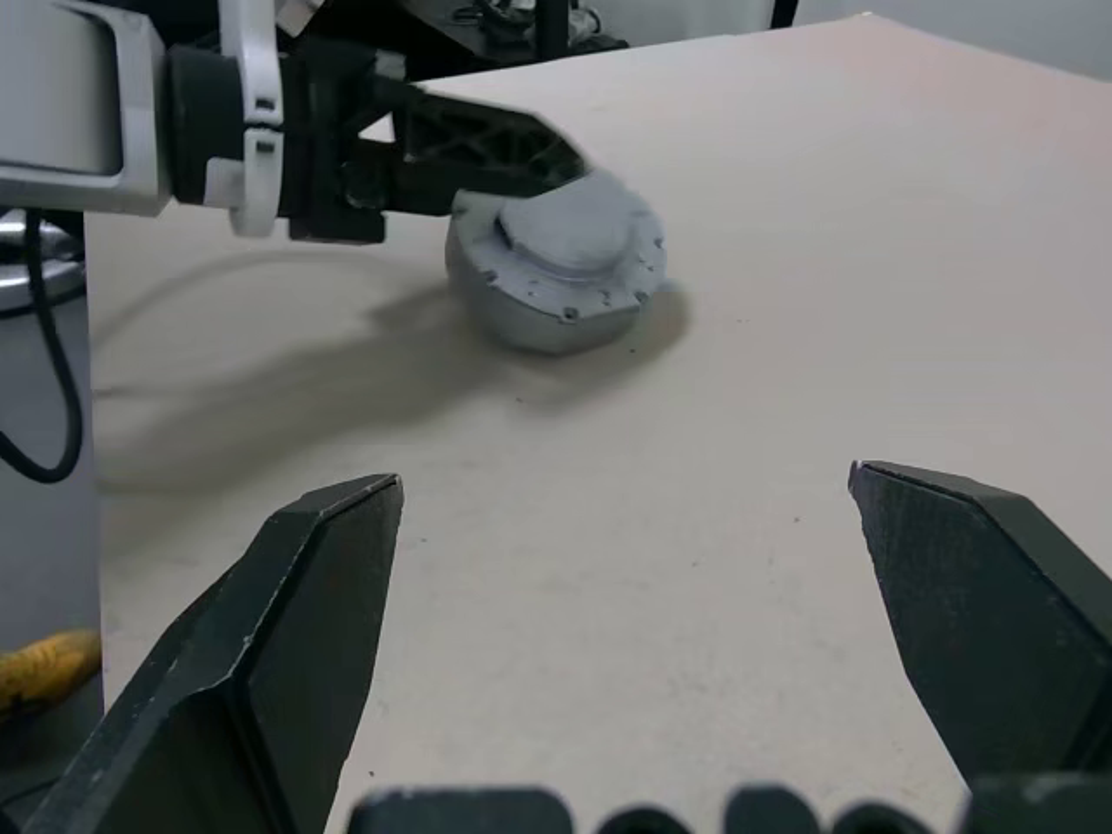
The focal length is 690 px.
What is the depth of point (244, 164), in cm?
20.4
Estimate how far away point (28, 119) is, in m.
0.18
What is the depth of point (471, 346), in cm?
28.3
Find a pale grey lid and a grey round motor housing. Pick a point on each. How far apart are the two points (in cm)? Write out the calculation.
Pale grey lid: pixel (574, 225), depth ≈ 26.6 cm
Grey round motor housing: pixel (523, 317), depth ≈ 25.8 cm
Difference across the image ≈ 4.2 cm
Depth difference = 26.6 - 25.8 = 0.8 cm
Distance = √(difference across the image² + depth difference²) = √(4.2² + 0.8²) = 4.3 cm
